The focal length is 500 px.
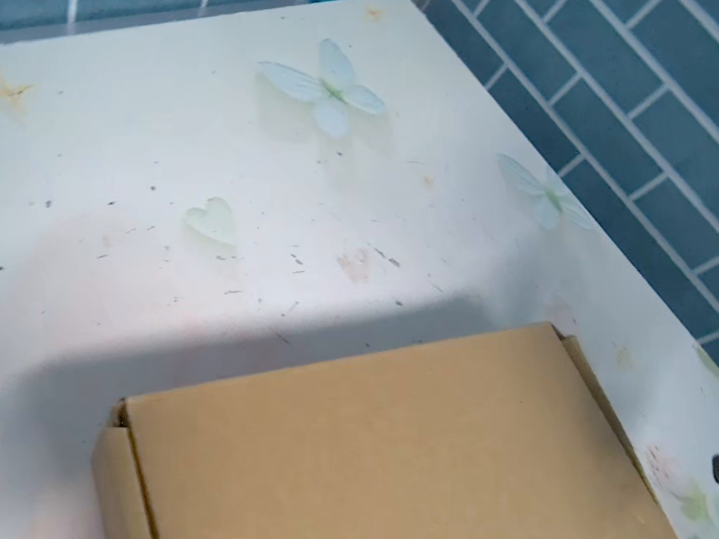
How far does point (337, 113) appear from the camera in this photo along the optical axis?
17.29 inches

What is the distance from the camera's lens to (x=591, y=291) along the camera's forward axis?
0.514m

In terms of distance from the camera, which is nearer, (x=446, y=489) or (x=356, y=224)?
(x=446, y=489)

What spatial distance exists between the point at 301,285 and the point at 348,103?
7.58 inches

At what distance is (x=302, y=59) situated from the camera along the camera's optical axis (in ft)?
1.479

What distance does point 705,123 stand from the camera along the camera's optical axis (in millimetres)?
589

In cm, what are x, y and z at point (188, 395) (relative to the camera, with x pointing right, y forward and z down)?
(-6.7, 18.2, 4.6)

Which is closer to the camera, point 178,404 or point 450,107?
point 178,404

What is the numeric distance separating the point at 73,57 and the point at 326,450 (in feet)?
0.926

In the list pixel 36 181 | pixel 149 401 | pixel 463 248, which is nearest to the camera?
pixel 149 401

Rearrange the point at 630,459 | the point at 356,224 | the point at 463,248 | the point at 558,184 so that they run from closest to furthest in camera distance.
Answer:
the point at 630,459, the point at 356,224, the point at 463,248, the point at 558,184

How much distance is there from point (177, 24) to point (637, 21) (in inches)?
17.17

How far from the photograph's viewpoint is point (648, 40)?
0.595 m

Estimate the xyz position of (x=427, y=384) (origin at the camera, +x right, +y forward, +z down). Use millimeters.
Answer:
(30, 257, 54)

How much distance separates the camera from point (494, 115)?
0.591 meters

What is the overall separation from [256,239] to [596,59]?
0.450 metres

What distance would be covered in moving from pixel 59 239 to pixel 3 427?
100mm

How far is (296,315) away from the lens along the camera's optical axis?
0.305 m

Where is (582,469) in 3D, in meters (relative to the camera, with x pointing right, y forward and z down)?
(0.112, 0.287, 0.100)

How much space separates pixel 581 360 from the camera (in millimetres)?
336

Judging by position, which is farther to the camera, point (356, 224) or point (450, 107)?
point (450, 107)

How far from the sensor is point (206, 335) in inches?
10.28

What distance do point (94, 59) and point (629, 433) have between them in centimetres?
46.3
